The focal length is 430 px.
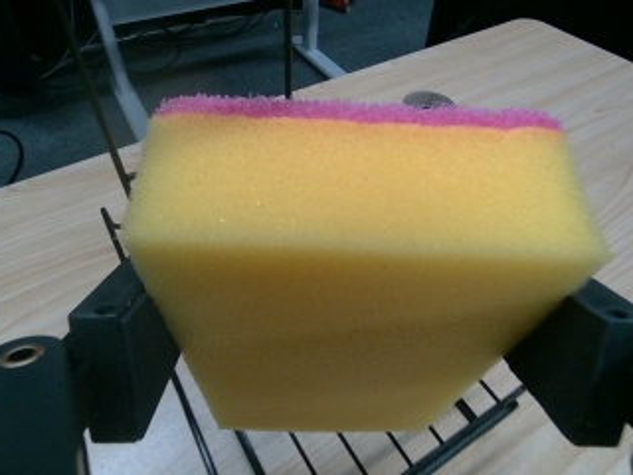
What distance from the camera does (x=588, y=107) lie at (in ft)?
1.359

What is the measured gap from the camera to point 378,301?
0.061 meters

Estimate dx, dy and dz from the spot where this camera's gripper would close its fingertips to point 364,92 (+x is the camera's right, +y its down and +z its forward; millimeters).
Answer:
(42, -147, 301)

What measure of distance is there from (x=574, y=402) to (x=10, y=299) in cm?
29.0

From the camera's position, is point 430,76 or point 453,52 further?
point 453,52

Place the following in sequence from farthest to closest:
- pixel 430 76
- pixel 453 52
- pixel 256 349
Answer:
pixel 453 52, pixel 430 76, pixel 256 349

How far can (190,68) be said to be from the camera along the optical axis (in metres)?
1.676

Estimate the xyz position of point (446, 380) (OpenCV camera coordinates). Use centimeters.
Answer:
(2.7, 3.0, 9.1)

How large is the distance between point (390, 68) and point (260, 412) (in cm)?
40.9

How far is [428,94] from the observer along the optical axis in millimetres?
416

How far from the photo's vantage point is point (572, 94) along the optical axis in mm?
428

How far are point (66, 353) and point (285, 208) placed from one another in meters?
0.042

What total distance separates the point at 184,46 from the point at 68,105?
0.562 metres

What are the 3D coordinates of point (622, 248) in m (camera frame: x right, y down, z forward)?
(0.210, 0.008, 0.303)

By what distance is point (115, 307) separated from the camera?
0.216 feet

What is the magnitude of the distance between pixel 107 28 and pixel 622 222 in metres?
1.449

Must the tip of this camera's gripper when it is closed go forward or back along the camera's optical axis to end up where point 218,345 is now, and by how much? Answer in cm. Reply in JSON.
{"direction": "back", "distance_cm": 4.0}

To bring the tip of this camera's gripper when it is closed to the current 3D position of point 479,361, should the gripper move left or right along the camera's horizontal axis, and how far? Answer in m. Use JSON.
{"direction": "right", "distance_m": 0.026}

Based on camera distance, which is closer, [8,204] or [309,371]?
[309,371]

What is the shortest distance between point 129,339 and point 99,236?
25.1 centimetres

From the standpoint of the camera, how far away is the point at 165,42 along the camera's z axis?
1791 mm

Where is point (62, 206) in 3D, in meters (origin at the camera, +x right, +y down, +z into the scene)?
(-0.184, -0.022, 0.300)

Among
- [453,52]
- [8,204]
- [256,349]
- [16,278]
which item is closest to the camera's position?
[256,349]

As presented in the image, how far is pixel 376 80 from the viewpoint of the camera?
429 mm

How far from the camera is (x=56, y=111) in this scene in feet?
4.719

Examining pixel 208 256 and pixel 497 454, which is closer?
pixel 208 256

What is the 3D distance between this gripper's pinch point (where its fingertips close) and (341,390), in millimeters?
33
